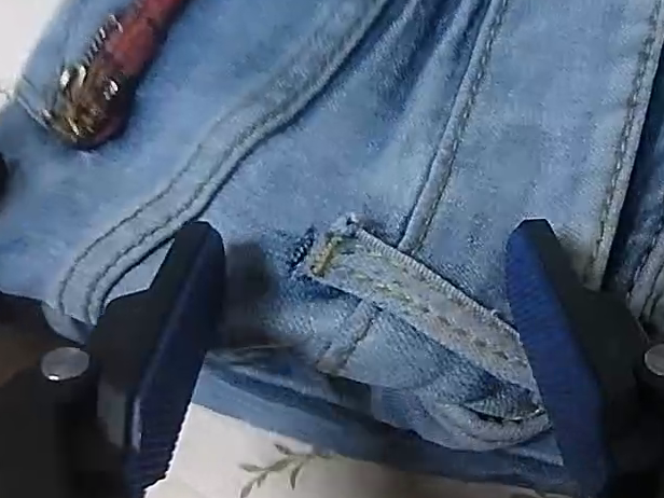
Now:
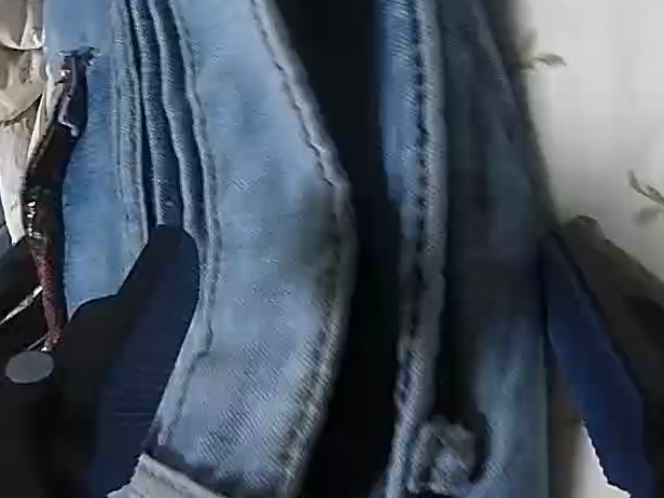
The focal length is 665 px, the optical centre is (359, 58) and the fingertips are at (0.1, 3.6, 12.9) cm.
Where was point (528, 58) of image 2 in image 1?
out of view
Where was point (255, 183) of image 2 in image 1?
[553, 30]
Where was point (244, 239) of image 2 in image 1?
[519, 74]
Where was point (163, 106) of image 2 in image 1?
out of view
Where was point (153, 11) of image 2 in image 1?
out of view
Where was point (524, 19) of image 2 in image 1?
out of view
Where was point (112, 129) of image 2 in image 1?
out of view
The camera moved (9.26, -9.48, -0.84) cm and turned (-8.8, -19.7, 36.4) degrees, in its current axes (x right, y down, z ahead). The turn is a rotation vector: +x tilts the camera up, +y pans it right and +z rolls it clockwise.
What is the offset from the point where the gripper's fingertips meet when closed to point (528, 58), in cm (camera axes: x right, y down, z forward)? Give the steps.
In image 1: out of view, so can't triangulate
Estimated depth ≈ 12.5 cm
Right of the camera = (x - centre x) * depth / focal length = (528 - 359) * 12.5 / 665 = 3.2 cm
Down from the camera = (y - centre y) * depth / focal length = (58 - 58) * 12.5 / 665 = 0.0 cm
From the fingertips = (right, down, depth) - fingertips = (3.2, 0.0, 12.5) - (0.1, 3.6, 12.9) = (3.1, -3.6, -0.4) cm
If I closed now, would that point be between the fingertips? no
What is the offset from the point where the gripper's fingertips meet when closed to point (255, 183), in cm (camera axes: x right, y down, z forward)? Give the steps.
In image 1: (553, 30)
Lens distortion: small
With the camera's turn undone = (553, 30) rotated by (8.8, 19.7, -36.4) degrees = (730, -296)
Shift in y = -296 - 183 = -479 px
Pixels from centre = -296 - 58 = -354 px
Depth = (focal length * move down - pixels from centre * move ahead) / shift = (665 * (-9.48) - (-354) * (-0.84)) / (-479) = (-6304.2 - 297.36) / (-479) = -6601.56 / (-479) = 13.8 cm
Right of the camera = (x - centre x) * depth / focal length = (255 - 359) * 13.8 / 665 = -2.2 cm
Down from the camera = (y - centre y) * depth / focal length = (183 - 58) * 13.8 / 665 = 2.6 cm
From the fingertips = (right, down, depth) - fingertips = (-2.2, 2.6, 13.8) - (0.1, 3.6, 12.9) = (-2.3, -1.0, 0.9) cm
If I closed now, would that point be between the fingertips? maybe
